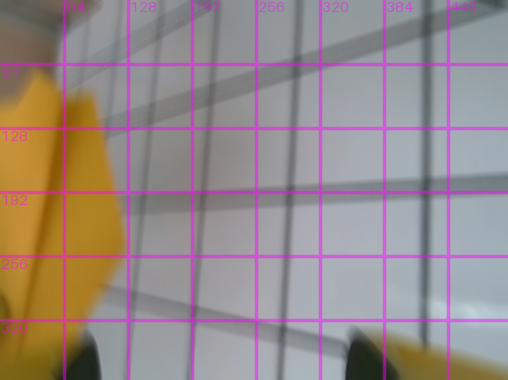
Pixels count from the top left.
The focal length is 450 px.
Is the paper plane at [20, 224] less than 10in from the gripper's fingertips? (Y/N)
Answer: Y
